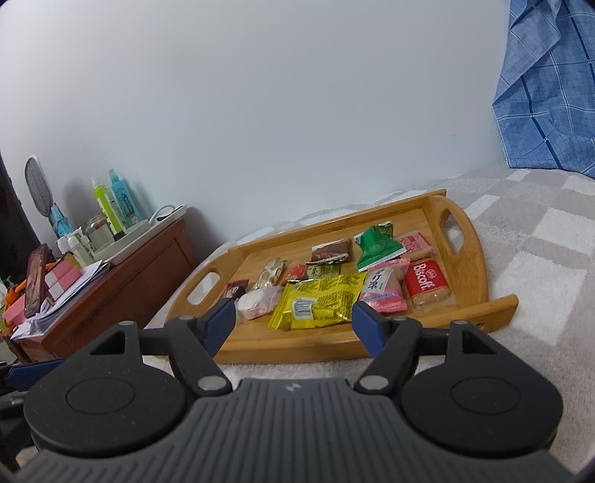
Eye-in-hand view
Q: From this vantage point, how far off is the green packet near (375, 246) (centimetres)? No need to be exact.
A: roughly 28 cm
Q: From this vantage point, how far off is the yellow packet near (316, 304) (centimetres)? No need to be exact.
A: roughly 25 cm
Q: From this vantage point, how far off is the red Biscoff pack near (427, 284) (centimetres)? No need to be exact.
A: roughly 22 cm
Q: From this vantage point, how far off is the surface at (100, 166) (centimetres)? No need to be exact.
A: roughly 76 cm
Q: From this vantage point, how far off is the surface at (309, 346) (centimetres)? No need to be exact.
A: roughly 21 cm
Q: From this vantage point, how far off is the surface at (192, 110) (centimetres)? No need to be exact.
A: roughly 62 cm
